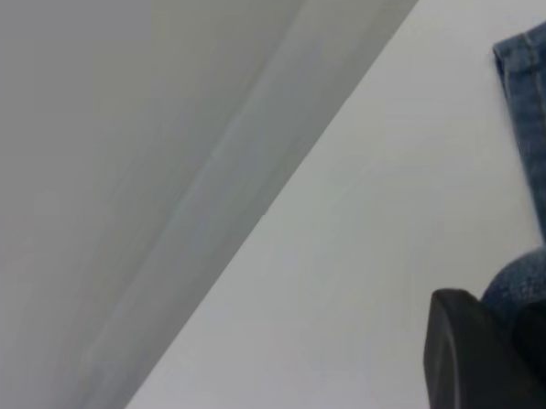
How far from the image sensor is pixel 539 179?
30.4 cm

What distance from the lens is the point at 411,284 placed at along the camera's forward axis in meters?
0.331

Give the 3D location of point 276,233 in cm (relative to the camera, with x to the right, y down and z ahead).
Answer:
(0.2, 2.1, 40.1)

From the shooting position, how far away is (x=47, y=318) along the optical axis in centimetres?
44.5

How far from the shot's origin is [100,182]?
1.312 feet

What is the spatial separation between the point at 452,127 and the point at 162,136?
0.201 m

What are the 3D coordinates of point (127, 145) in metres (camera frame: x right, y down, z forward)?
(-0.102, -0.042, 0.396)

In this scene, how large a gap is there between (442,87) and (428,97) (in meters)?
0.010

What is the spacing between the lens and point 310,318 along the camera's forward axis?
367 millimetres

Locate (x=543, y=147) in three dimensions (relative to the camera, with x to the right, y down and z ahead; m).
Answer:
(0.146, -0.031, 0.306)

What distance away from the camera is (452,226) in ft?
1.069

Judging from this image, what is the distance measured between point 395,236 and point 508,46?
130 millimetres

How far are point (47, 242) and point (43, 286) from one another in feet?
0.135

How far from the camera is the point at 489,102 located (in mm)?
332

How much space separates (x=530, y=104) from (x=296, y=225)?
164 millimetres

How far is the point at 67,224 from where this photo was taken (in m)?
0.404

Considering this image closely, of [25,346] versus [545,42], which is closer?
[545,42]

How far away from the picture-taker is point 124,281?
0.459 metres

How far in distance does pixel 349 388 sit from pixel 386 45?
22.7cm
